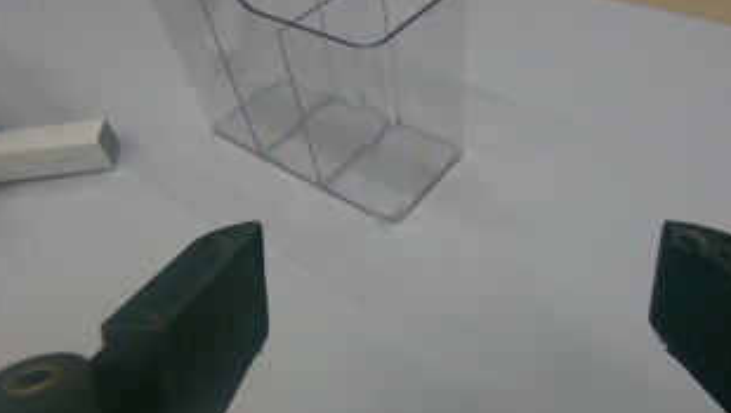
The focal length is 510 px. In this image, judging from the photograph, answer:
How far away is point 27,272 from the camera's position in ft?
0.766

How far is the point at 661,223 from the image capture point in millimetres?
207

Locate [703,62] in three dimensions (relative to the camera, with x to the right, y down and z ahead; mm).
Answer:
(193, -82, 276)

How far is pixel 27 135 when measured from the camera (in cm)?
26.4

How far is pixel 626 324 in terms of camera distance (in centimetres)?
17.8

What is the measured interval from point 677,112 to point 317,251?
0.643 feet

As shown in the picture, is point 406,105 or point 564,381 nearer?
point 564,381

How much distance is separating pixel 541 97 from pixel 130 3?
1.035 feet

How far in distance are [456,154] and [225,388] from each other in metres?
0.181

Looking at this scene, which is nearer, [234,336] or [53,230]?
[234,336]

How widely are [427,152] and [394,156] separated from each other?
1.06 inches

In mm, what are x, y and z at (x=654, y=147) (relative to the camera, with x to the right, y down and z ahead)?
(140, -29, 237)

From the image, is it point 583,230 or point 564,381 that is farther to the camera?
point 583,230

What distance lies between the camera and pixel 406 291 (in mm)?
201

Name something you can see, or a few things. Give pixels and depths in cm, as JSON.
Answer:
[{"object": "bar", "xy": [31, 152], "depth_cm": 26.0}, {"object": "holder", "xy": [326, 79], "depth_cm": 18.4}]

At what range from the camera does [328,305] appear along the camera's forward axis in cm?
20.1

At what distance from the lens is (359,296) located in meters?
0.202

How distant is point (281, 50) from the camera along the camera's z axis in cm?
19.0
